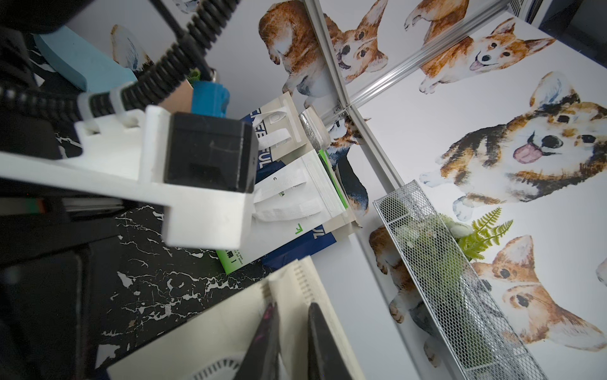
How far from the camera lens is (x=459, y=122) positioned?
0.616 m

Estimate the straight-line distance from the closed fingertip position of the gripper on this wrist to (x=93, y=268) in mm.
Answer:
93

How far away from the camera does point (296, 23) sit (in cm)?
52.7

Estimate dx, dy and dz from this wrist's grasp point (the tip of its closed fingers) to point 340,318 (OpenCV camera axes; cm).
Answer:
(12.5, 27.4, 49.3)

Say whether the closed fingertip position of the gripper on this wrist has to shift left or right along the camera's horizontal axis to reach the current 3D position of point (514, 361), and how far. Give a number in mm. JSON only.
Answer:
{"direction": "right", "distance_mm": 385}

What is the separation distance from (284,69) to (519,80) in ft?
2.133

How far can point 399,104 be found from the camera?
715 mm

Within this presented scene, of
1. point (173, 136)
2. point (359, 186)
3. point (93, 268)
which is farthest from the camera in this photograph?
point (359, 186)

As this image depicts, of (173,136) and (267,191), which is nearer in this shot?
(173,136)

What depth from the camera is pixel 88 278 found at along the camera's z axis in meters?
0.092

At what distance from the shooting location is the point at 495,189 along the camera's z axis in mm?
532

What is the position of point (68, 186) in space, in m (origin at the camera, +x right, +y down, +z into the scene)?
(-0.071, -0.002, 0.066)

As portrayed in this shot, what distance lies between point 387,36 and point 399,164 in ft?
1.166

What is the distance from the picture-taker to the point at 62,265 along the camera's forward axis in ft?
0.273

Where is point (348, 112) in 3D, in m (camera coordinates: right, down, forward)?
(0.195, -0.270, 0.766)

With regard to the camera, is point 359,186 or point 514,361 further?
point 359,186

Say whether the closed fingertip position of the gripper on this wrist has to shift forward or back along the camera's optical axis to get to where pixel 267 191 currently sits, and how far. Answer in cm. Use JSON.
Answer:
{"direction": "forward", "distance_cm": 28.5}

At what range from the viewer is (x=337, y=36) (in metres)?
0.586

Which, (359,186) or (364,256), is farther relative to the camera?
(359,186)

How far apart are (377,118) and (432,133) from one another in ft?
0.580

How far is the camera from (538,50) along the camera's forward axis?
584mm

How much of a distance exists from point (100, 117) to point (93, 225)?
5.8 centimetres

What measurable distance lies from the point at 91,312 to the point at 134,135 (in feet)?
0.240

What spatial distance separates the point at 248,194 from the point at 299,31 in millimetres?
607

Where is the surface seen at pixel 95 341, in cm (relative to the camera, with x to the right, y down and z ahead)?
(-8.5, 5.9, 9.1)

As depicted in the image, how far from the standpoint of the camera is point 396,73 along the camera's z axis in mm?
725

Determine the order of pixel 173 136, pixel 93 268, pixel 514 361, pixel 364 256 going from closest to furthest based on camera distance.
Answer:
pixel 173 136, pixel 93 268, pixel 514 361, pixel 364 256
